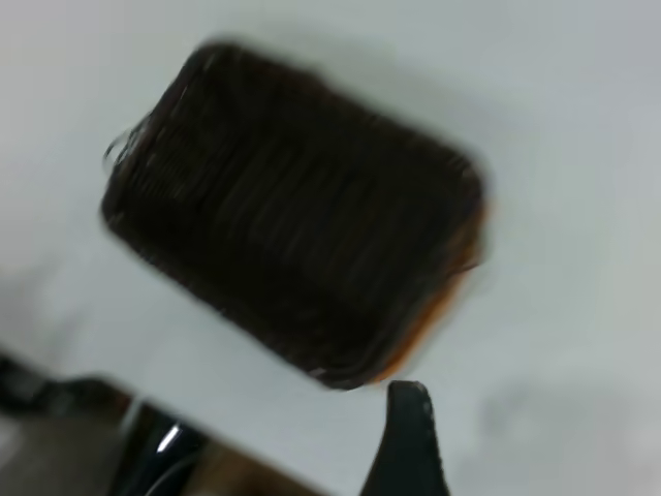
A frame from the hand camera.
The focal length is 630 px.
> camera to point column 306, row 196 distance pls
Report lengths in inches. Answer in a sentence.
In this image, the depth of point column 306, row 196 is roughly 24.0in.
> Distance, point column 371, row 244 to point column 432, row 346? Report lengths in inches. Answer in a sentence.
The distance from point column 371, row 244 to point column 432, row 346 is 4.4in.
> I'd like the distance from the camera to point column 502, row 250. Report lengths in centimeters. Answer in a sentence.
The range from the camera to point column 502, row 250 is 58.9cm.
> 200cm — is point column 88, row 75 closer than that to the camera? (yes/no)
yes
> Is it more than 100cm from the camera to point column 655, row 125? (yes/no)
no
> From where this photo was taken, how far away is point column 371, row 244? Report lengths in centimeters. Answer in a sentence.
From the lens, point column 371, row 244 is about 58.4cm away.
